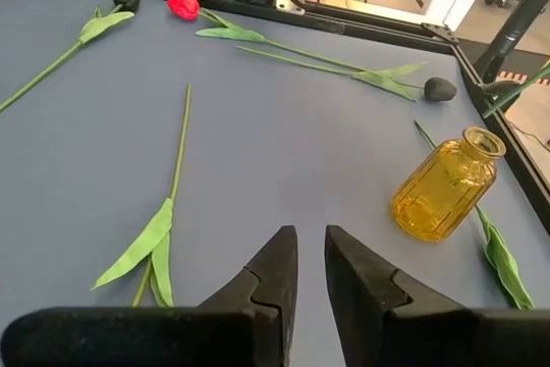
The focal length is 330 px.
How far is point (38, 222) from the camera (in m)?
0.273
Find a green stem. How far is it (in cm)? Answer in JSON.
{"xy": [490, 111], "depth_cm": 49.7}
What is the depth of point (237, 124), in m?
0.394
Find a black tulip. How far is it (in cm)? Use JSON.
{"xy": [440, 91], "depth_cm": 49.3}
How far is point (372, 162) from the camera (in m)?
0.396
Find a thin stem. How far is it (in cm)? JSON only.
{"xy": [250, 50], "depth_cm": 50.2}
